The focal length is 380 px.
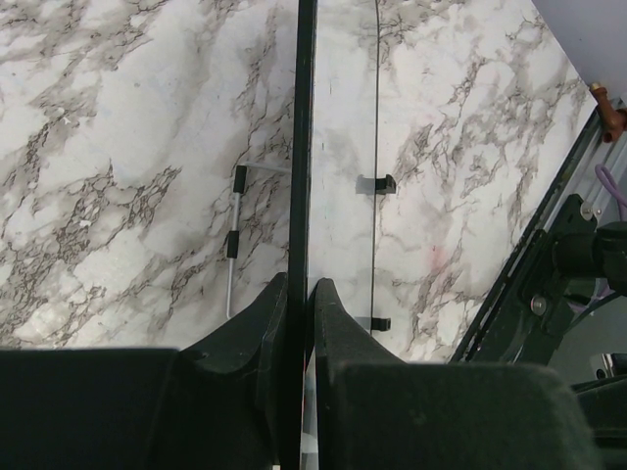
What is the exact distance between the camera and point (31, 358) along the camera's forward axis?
3.5cm

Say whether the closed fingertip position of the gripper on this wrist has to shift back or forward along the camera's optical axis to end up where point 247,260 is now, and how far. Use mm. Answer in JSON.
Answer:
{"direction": "forward", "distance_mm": 224}

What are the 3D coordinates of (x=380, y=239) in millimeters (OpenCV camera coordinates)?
(73, 0, 437)

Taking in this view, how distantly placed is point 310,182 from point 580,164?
0.64 m

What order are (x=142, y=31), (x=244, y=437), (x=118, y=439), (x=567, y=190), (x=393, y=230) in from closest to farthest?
(x=118, y=439)
(x=244, y=437)
(x=142, y=31)
(x=393, y=230)
(x=567, y=190)

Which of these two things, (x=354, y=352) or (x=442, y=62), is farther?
(x=442, y=62)

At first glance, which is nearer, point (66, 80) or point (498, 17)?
point (66, 80)

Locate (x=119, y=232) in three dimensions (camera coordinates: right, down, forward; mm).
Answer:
(-169, -6, 328)

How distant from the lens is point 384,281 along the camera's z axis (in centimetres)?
43.6

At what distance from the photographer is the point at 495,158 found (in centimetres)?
52.0

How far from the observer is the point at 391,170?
0.45 meters

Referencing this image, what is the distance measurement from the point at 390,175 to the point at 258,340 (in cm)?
34.4

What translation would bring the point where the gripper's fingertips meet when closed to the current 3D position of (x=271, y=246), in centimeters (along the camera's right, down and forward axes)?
(-3.8, -1.2, 23.5)

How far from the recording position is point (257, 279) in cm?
37.6

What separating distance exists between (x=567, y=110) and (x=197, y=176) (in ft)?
1.89

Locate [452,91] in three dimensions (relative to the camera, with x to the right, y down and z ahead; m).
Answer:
(0.177, -0.192, 0.495)

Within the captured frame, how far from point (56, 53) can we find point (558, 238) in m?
0.63

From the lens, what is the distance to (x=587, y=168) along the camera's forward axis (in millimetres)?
607

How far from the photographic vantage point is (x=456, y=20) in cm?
50.4

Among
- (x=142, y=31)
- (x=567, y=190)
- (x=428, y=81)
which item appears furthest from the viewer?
(x=567, y=190)

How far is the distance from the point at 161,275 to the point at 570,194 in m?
0.59

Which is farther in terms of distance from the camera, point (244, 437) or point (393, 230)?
point (393, 230)

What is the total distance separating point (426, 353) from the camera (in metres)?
0.46

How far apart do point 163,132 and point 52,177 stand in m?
0.10

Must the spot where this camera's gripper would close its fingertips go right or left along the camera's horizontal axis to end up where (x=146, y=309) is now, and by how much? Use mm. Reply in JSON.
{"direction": "left", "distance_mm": 142}

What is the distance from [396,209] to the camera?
17.66 inches

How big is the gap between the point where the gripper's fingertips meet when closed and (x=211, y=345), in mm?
68
